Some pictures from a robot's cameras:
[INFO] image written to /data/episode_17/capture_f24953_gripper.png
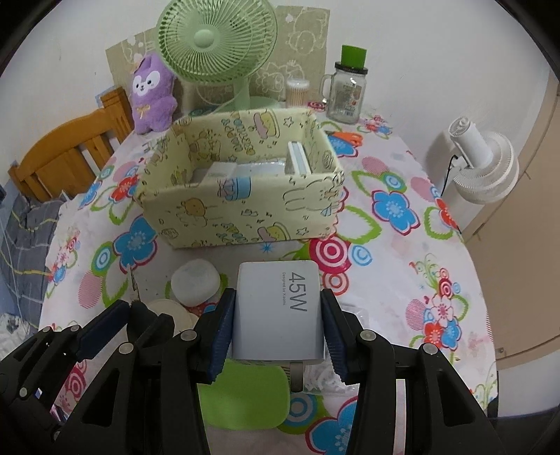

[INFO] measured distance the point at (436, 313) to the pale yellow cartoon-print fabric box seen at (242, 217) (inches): 9.7
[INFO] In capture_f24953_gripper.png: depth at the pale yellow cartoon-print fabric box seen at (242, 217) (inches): 7.9
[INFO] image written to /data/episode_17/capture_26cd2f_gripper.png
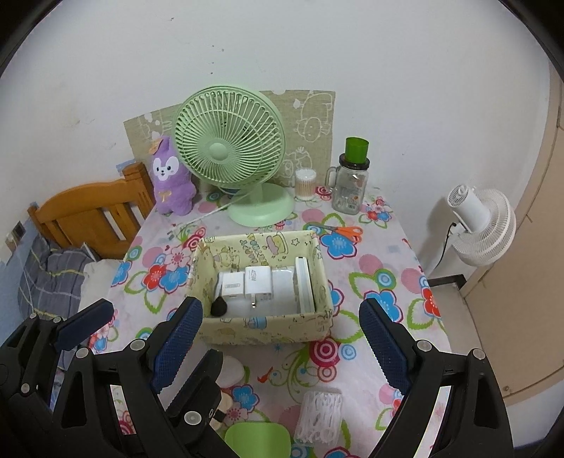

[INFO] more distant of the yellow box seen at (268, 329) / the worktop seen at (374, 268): worktop
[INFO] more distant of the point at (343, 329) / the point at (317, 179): point at (317, 179)
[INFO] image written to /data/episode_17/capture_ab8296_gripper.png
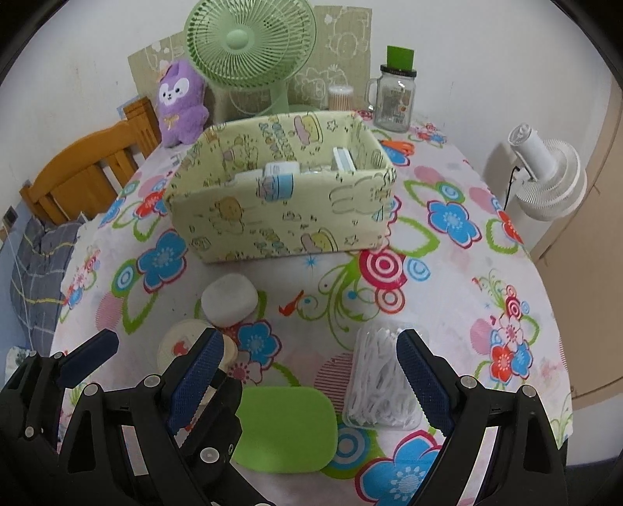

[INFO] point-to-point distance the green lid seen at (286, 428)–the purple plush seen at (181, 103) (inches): 22.9
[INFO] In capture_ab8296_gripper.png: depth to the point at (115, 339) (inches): 4.7
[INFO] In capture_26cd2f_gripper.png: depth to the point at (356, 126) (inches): 19.6
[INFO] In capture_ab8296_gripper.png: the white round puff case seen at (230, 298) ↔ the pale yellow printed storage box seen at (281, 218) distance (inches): 3.3
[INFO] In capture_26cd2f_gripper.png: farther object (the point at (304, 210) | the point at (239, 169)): point at (304, 210)
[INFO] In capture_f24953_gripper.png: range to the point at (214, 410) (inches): 5.7
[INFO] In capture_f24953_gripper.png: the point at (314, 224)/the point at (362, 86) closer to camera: point at (314, 224)
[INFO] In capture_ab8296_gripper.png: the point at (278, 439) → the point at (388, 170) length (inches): 8.7
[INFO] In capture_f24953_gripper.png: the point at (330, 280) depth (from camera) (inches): 8.8
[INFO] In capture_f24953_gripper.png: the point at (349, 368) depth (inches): 2.5
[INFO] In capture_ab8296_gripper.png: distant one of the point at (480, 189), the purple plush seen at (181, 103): purple plush seen at (181, 103)
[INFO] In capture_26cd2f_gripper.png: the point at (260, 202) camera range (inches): 21.0
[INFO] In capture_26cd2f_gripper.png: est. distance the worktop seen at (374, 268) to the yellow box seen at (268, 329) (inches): 10.1
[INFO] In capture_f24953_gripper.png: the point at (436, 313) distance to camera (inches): 7.7
